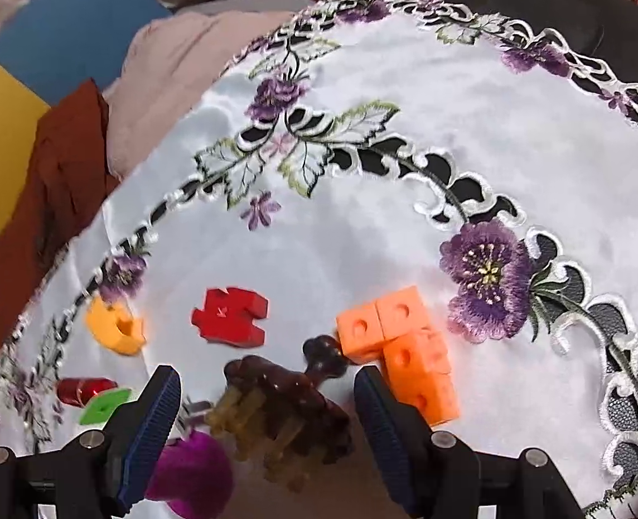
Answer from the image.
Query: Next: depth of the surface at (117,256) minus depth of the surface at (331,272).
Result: 9.3 cm
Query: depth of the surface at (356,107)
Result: 23.9 cm
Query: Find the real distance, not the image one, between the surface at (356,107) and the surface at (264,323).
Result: 16.9 cm
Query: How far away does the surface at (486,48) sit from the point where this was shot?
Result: 21.6 cm
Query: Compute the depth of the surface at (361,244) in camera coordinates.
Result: 19.1 cm
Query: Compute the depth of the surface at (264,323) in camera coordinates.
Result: 19.4 cm
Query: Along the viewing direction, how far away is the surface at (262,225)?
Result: 22.6 cm
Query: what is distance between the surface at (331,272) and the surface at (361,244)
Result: 2.3 cm
